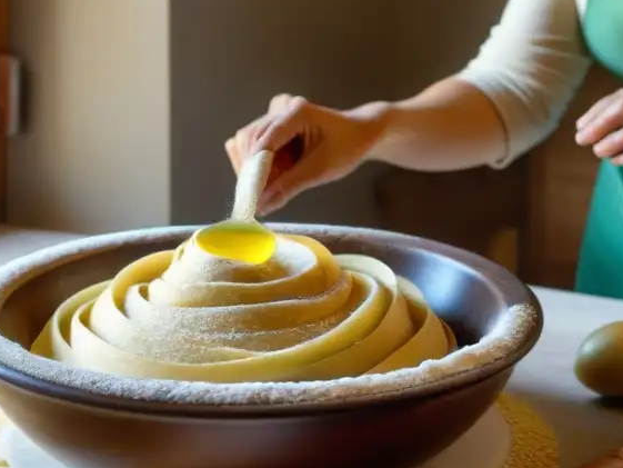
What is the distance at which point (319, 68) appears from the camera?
2073 mm

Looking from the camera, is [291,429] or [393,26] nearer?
[291,429]

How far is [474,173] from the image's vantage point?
234cm

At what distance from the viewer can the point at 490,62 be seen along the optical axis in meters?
1.61

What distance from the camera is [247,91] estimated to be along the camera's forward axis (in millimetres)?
1859

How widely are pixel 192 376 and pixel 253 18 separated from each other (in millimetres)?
1107

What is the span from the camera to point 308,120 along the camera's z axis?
4.01ft

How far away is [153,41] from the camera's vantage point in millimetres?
1661

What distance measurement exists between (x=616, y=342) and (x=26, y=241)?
807mm

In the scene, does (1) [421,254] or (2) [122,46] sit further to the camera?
(2) [122,46]

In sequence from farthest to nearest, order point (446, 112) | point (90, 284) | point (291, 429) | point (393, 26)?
point (393, 26) > point (446, 112) > point (90, 284) > point (291, 429)

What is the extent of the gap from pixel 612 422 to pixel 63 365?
43 cm

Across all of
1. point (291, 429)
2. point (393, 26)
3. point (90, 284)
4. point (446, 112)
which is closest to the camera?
point (291, 429)

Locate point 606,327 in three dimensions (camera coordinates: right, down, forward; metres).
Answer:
(0.23, 0.07, 1.06)

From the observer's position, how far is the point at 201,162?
5.76 feet

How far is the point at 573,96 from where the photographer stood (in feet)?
5.43

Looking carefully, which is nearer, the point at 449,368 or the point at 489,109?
the point at 449,368

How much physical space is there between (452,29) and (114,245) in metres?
1.35

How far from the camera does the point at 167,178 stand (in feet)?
5.56

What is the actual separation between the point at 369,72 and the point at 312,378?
1.47 meters

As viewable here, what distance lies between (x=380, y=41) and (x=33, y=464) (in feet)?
4.81

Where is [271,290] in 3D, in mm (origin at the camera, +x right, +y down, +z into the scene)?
(-26, 37, 880)

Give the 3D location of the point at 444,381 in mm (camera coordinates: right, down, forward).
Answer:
(76, 84, 772)
